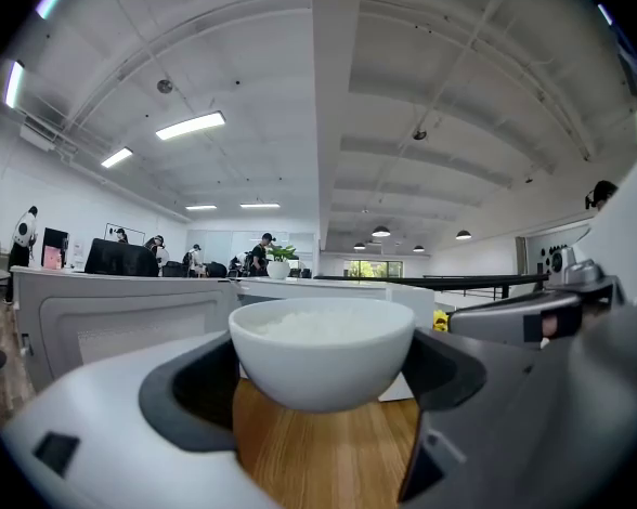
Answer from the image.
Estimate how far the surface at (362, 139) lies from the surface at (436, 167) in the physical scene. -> 6.4ft
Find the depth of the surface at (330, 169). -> 5.8ft
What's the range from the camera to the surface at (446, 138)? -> 7.2ft
